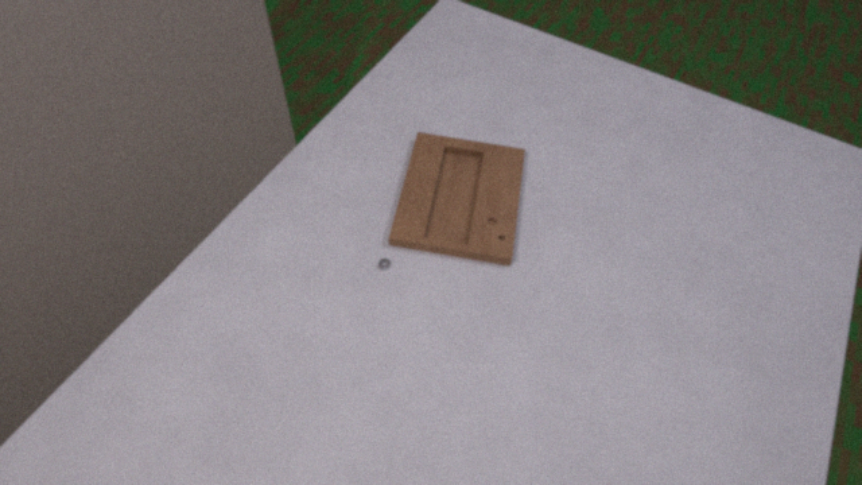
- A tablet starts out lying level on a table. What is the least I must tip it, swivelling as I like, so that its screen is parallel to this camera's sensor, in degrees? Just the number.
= 34
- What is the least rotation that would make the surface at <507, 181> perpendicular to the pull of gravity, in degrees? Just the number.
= 0
